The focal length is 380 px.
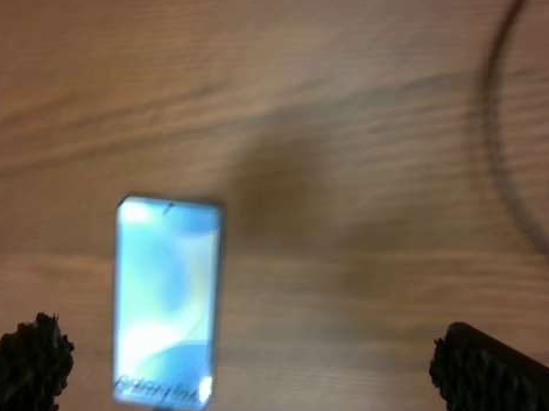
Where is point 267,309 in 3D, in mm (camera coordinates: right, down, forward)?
(-5, 75, 274)

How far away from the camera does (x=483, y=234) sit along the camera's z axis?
0.258 m

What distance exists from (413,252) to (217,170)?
0.480ft

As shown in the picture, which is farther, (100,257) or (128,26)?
(100,257)

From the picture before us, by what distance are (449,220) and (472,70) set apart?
0.322 feet

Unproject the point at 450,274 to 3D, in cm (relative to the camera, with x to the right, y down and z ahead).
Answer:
(12.1, 4.7, 26.3)

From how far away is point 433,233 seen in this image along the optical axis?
0.260 metres

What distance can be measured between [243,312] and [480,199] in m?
0.181

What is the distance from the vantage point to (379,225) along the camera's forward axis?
0.261 metres

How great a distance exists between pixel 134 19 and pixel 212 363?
0.252 metres

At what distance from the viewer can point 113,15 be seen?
25.2cm

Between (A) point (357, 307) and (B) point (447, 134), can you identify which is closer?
(B) point (447, 134)

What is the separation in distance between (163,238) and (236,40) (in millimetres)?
143

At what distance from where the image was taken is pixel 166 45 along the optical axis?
253 millimetres

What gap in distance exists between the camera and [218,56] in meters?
0.252

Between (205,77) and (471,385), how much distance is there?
23.0 cm

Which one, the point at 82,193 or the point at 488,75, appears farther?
the point at 82,193

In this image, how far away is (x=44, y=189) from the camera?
0.272 m

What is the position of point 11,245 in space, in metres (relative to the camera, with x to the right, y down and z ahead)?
(-0.201, 0.030, 0.280)

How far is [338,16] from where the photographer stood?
24.4 centimetres

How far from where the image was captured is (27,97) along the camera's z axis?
263mm
